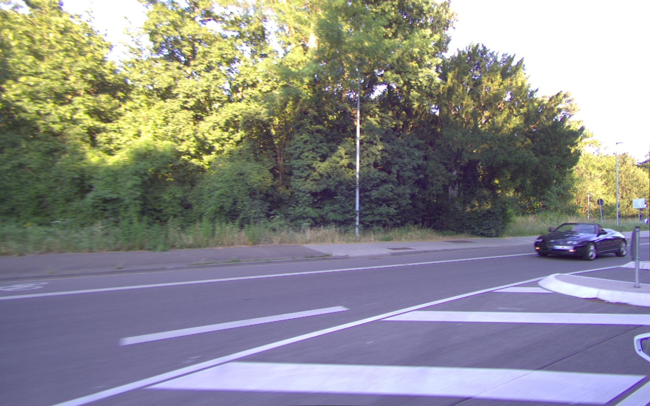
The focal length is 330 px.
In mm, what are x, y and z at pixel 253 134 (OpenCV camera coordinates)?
(-4563, -4222, 20617)

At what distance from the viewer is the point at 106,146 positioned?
55.2 feet

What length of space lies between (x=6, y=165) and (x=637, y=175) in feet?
355

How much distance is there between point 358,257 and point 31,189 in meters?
13.5

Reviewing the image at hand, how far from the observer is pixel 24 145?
14556mm

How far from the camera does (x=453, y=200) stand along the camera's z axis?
24982 mm

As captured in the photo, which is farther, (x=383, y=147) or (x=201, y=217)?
(x=383, y=147)

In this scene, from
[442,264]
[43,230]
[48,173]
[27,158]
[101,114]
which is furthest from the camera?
[101,114]

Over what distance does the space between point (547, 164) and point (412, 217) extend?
8394 mm

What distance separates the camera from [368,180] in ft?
57.2

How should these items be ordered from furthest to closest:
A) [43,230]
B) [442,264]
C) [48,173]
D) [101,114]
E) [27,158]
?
[101,114]
[27,158]
[48,173]
[43,230]
[442,264]

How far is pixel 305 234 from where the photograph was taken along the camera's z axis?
606 inches

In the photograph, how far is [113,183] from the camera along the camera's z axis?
41.3 feet

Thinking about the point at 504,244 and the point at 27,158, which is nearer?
the point at 27,158

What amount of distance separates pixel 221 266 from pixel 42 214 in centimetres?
972

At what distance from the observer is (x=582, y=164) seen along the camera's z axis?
2096 inches

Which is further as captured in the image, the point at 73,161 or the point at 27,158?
the point at 27,158

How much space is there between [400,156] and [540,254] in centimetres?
886

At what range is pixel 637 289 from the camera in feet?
18.4

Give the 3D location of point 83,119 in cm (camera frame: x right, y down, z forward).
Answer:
(-1130, -382, 1546)

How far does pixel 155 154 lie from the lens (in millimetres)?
13706

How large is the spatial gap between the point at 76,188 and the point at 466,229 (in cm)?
2066

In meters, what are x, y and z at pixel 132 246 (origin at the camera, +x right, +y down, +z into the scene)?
(-6.82, 1.39, 11.66)
